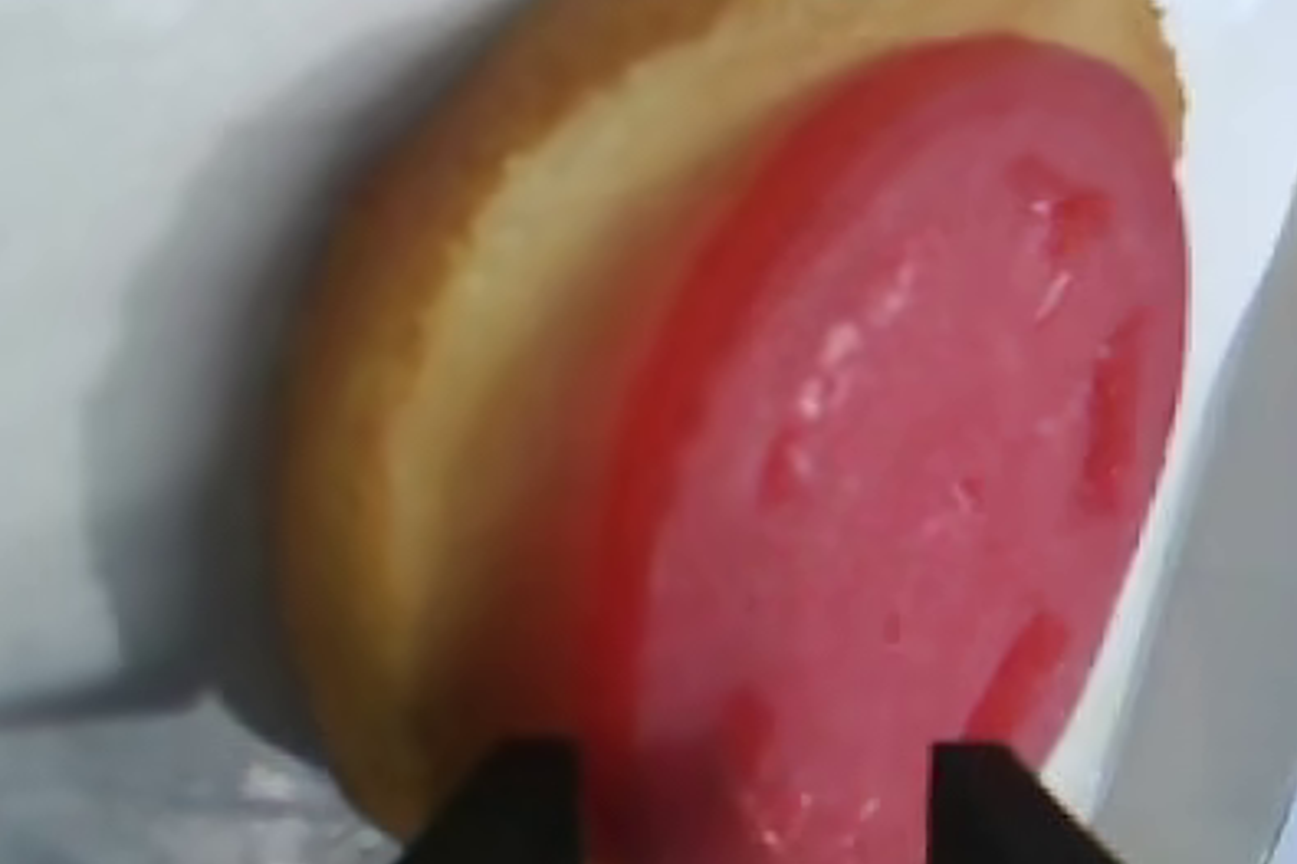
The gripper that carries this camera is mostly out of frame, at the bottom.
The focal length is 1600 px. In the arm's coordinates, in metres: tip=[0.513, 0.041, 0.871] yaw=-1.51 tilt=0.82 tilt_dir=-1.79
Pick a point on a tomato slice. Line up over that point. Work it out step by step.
Tomato slice: pixel (901, 497)
Spot straight below the gripper: (715, 821)
Offset right in the image ≈ 0.021 m
Offset up in the image ≈ 0.019 m
Image right, in the arm's axes = (cos(yaw), sin(yaw)) = (cos(-1.51), sin(-1.51)) = (0.061, -0.998)
Image up, in the arm's axes = (-sin(yaw), cos(yaw)) = (0.998, 0.061)
Move = offset right × image right + offset up × image up = 0.021 × (0.061, -0.998) + 0.019 × (0.998, 0.061) = (0.020, -0.020) m
New position = tip + move = (0.513, 0.041) + (0.020, -0.020) = (0.533, 0.021) m
Length of the move = √(0.020² + (-0.020)²) = 0.028 m
Lined up before the move (within 0.02 m)? 0.028 ≥ 0.02, so no
